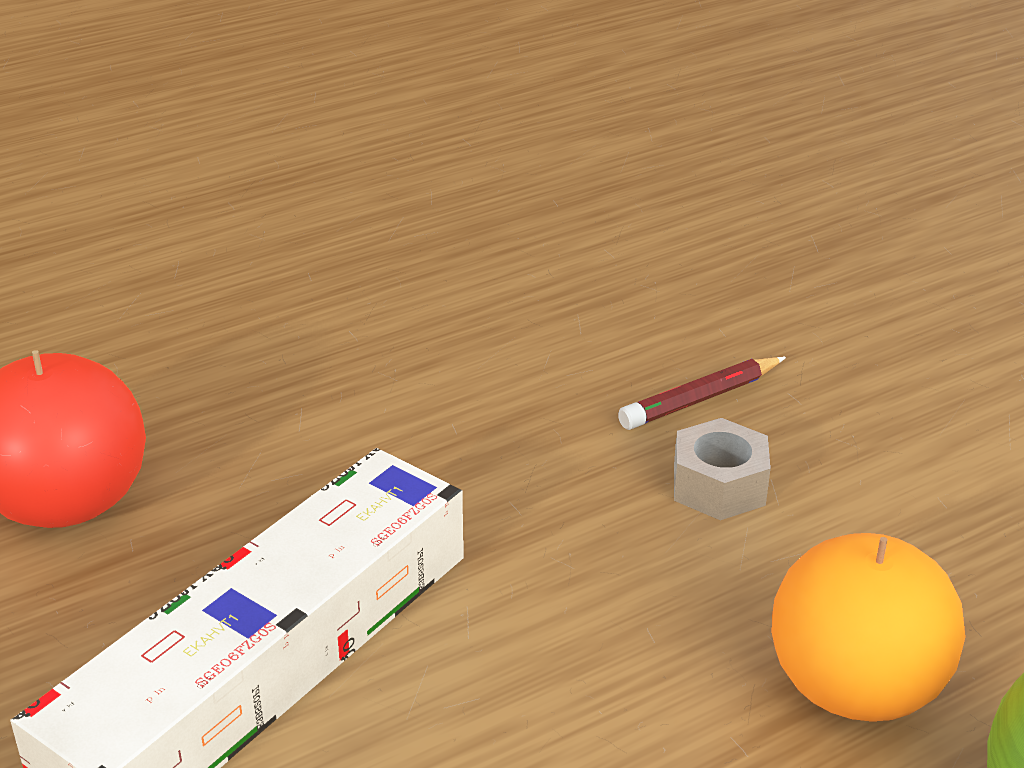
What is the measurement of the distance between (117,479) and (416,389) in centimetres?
15.6

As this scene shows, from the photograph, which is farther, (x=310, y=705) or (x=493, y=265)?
(x=493, y=265)

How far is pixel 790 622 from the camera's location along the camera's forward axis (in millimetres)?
532

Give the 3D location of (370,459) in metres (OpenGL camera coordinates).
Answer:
(-0.056, -0.030, -0.612)

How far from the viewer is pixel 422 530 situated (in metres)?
0.585

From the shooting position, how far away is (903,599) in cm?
51.8

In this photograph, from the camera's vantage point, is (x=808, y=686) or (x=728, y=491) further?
(x=728, y=491)

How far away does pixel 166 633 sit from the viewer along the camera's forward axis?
533mm

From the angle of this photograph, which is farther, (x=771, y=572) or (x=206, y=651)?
(x=771, y=572)

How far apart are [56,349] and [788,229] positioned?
0.388 m

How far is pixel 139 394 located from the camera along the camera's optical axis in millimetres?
710

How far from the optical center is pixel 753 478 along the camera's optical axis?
24.96 inches

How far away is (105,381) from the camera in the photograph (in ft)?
2.022

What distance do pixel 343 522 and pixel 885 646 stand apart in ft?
0.667

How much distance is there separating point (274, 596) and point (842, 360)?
318mm

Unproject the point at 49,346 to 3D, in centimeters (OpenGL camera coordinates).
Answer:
(-22.3, 1.8, -74.2)

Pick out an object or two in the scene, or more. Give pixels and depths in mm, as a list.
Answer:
- pencil [694, 392]: 699 mm

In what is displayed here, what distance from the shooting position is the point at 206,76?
39.08 inches
